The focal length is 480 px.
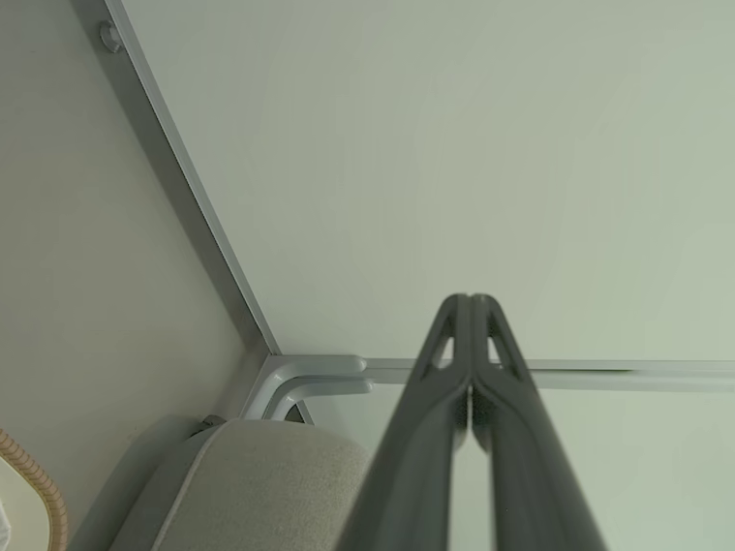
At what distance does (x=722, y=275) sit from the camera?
0.590 meters

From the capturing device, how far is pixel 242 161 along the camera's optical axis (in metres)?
0.670

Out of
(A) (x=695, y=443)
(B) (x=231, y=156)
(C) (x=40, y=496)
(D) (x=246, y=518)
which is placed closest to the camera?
(C) (x=40, y=496)

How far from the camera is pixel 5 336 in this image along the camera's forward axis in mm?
535

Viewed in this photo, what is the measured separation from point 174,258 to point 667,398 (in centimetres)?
85.9

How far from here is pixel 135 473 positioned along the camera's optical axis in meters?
0.693

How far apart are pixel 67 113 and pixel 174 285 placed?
0.271 m

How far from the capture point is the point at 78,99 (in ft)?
2.042

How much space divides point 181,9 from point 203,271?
410 mm

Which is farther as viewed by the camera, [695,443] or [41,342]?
[695,443]

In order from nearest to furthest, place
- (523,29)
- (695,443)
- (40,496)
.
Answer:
1. (40,496)
2. (523,29)
3. (695,443)

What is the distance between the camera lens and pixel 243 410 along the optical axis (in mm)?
874

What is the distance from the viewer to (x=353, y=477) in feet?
1.990

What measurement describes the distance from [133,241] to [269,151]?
0.745ft

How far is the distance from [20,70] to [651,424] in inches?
41.87

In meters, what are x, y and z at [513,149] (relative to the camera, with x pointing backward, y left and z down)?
(-0.561, -0.180, -0.156)

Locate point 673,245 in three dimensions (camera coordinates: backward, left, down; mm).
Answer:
(-581, -416, -42)

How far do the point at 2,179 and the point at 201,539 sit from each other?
43.1 cm

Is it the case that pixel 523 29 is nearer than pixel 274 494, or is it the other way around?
pixel 523 29

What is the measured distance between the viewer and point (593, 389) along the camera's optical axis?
78.9 cm

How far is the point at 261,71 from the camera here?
58.3 centimetres

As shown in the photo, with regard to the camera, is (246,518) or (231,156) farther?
(231,156)

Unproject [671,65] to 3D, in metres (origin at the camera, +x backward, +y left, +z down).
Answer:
(-0.450, -0.320, -0.225)
